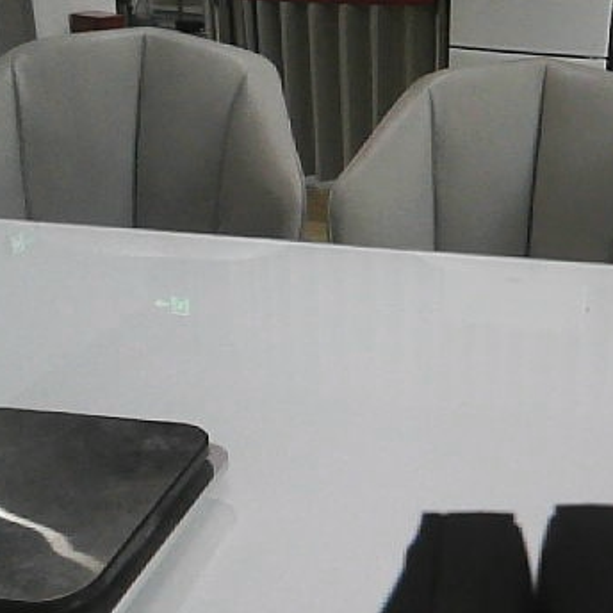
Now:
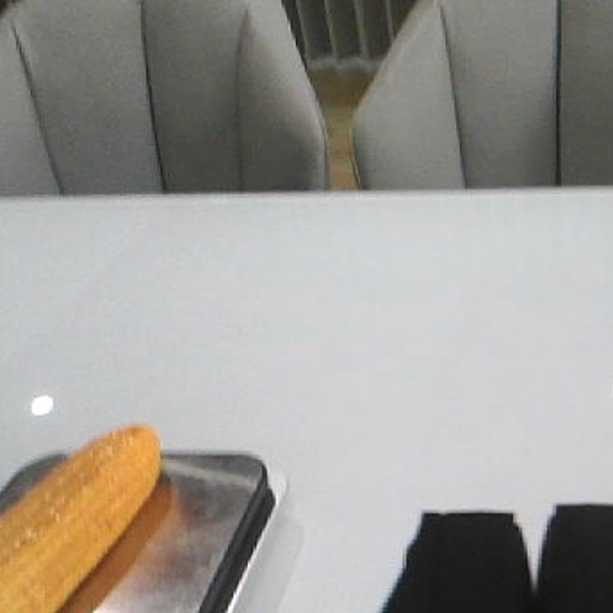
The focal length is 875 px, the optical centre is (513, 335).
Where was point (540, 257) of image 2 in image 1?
[505, 308]
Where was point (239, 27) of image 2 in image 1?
[235, 90]
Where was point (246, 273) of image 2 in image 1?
[209, 294]
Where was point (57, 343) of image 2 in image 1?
[4, 332]
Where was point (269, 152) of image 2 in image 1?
[247, 208]
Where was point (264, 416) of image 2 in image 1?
[210, 411]
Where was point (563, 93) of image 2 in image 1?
[539, 186]
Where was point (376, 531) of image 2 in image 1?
[313, 519]
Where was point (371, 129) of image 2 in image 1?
[351, 197]
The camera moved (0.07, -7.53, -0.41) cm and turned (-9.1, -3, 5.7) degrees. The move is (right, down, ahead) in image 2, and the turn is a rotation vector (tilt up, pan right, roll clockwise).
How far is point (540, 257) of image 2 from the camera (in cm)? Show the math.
Same point in image 1: (505, 308)
Lens distortion: small
With the camera's turn undone = (505, 308) rotated by (9.1, 3, -5.7) degrees = (541, 166)
Disparity in y = 166 - 257 = -91 px
Pixels from centre = 166 - 335 = -169 px
Depth = (focal length * move down - pixels from centre * move ahead) / disparity = (875 * (-7.53) - (-169) * (-0.41)) / (-91) = (-6588.75 - 69.29) / (-91) = -6658.04 / (-91) = 73.2 cm
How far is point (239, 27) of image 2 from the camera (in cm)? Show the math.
Same point in image 1: (235, 90)
Lens distortion: small
With the camera's turn undone = (235, 90) rotated by (9.1, 3, -5.7) degrees = (240, -34)
Disparity in y = -34 - 27 = -61 px
Pixels from centre = -34 - 335 = -369 px
Depth = (focal length * move down - pixels from centre * move ahead) / disparity = (875 * (-7.53) - (-369) * (-0.41)) / (-61) = (-6588.75 - 151.29) / (-61) = -6740.04 / (-61) = 110.5 cm
